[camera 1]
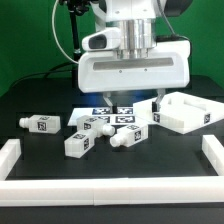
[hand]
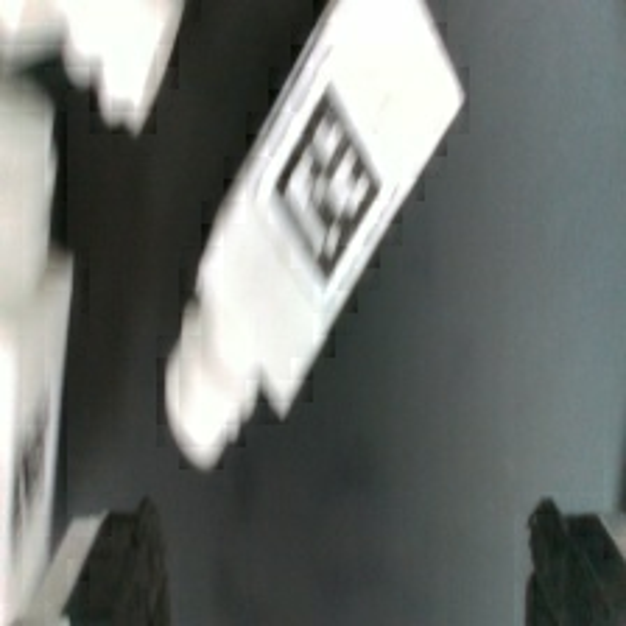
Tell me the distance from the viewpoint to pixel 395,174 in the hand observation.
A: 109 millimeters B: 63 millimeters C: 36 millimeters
A
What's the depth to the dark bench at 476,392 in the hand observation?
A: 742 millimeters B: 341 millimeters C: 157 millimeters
C
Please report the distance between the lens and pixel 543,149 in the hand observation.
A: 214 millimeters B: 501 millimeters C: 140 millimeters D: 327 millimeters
C
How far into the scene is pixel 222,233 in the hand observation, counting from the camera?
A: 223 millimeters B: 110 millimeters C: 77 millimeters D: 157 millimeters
B
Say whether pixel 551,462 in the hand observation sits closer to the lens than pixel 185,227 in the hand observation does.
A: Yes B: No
B
